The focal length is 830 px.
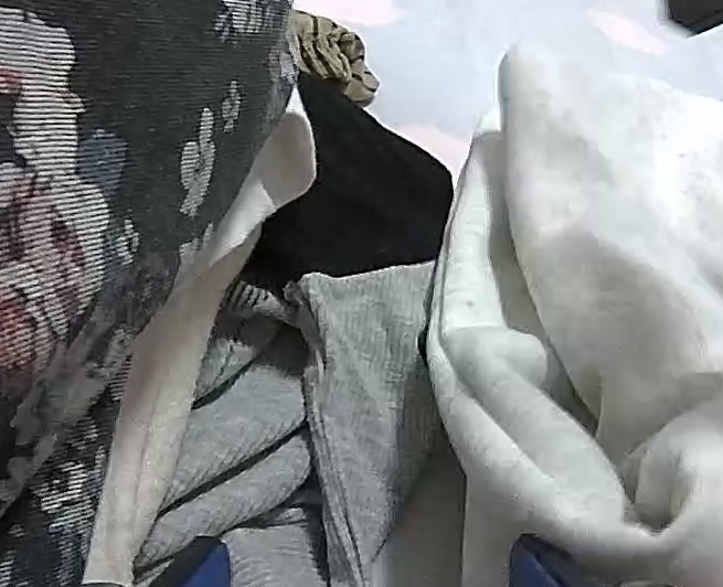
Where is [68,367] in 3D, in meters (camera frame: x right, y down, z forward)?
(-0.043, 0.011, 0.115)

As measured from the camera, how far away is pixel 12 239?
3.89 inches

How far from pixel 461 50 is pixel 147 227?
39.7cm

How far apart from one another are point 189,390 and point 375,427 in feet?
0.19

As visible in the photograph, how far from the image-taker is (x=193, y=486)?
0.616 ft

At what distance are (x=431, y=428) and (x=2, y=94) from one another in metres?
0.17

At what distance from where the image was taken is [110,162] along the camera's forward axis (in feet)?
0.38

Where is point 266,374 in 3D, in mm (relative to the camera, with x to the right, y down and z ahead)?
(-27, 23, 226)

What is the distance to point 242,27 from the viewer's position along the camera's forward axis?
14.5cm

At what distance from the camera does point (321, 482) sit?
20.2cm

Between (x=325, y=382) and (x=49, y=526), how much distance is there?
0.321 ft

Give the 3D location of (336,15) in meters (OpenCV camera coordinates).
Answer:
(-0.016, -0.168, 0.474)

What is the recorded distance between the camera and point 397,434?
22.5 centimetres

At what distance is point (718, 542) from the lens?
141 mm

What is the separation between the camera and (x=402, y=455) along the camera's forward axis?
8.81 inches

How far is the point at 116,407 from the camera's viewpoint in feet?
0.47
